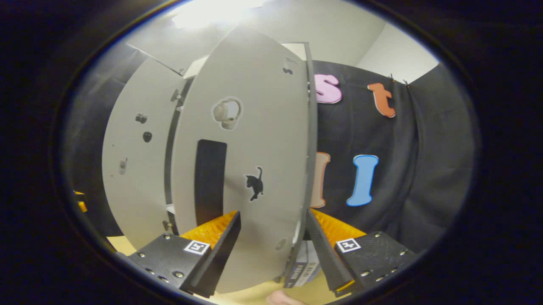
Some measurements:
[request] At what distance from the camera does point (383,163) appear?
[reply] 22.1 inches
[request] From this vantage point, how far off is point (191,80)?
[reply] 16.9 inches
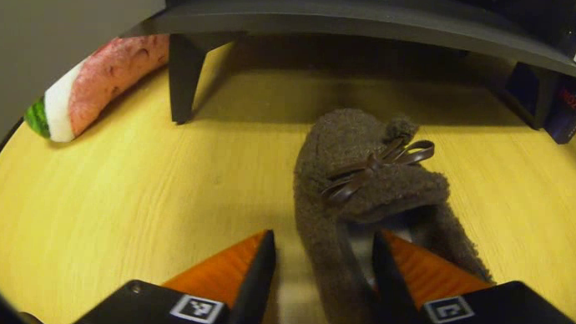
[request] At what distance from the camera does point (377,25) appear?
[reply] 5.9 inches
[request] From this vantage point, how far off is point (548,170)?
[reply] 7.6 inches
